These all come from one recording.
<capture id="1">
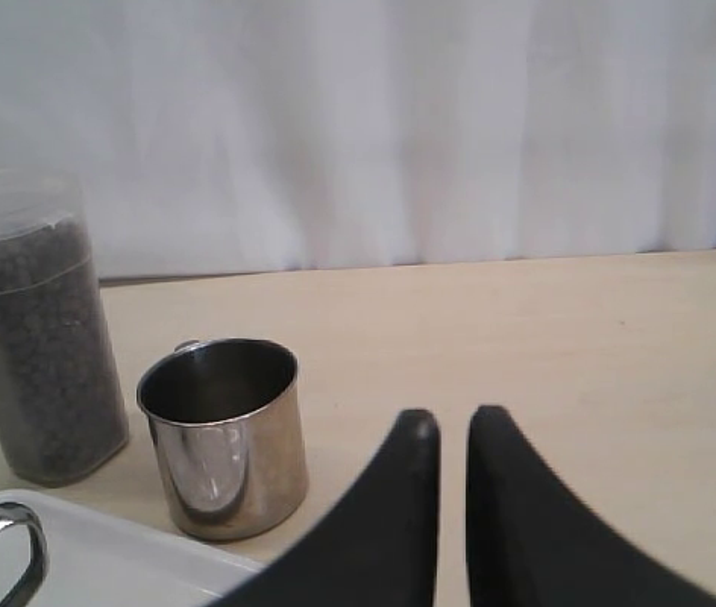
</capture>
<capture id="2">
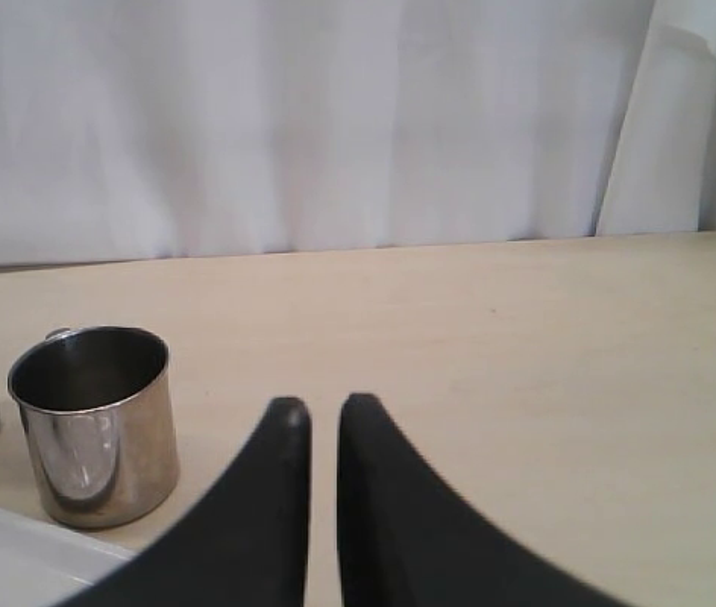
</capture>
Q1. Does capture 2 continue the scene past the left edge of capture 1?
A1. No

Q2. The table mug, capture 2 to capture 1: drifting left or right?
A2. Right

